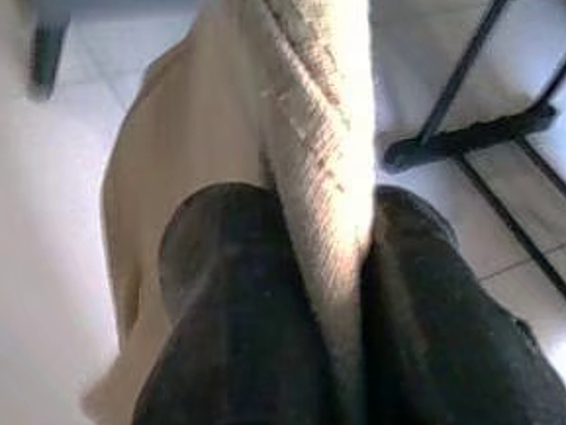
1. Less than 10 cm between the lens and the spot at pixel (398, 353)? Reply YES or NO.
YES
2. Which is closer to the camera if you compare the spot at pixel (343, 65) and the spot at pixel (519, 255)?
Of the spot at pixel (343, 65) and the spot at pixel (519, 255), the lower depth value goes to the spot at pixel (343, 65).
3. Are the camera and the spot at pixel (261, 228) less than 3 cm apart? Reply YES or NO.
NO
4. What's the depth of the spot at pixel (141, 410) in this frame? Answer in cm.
The picture puts the spot at pixel (141, 410) at a depth of 6.3 cm.
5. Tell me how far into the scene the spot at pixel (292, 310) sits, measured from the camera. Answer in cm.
The spot at pixel (292, 310) appears at a camera distance of 6.3 cm.
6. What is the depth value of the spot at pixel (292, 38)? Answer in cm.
The spot at pixel (292, 38) appears at a camera distance of 7.1 cm.
